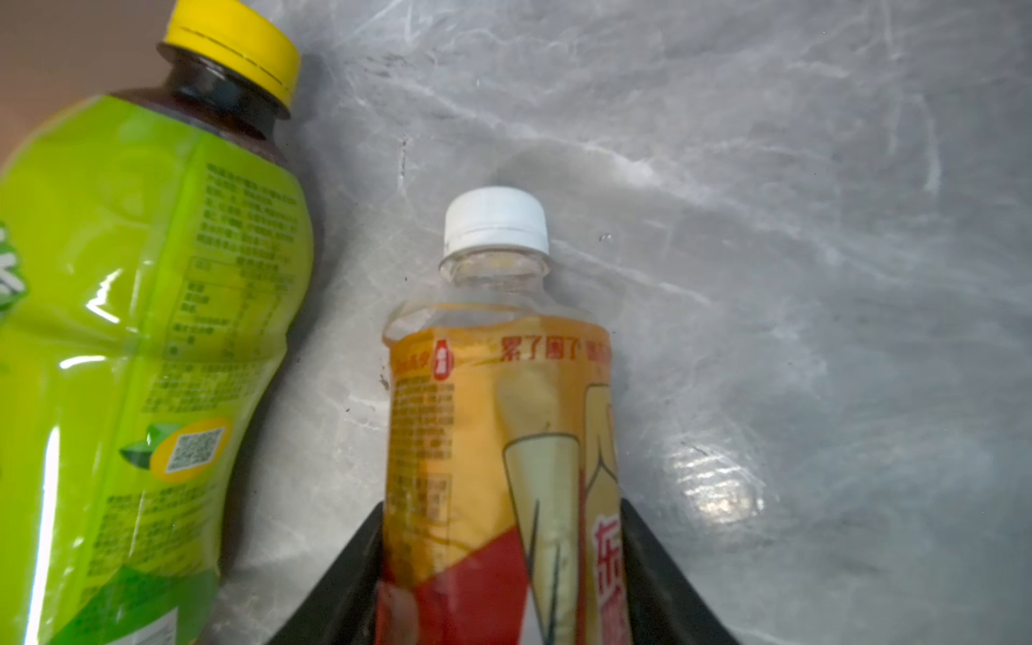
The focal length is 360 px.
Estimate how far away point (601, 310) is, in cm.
11.9
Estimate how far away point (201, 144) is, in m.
0.092
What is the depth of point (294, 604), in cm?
14.0
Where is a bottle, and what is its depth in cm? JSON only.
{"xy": [503, 547], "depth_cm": 6.4}
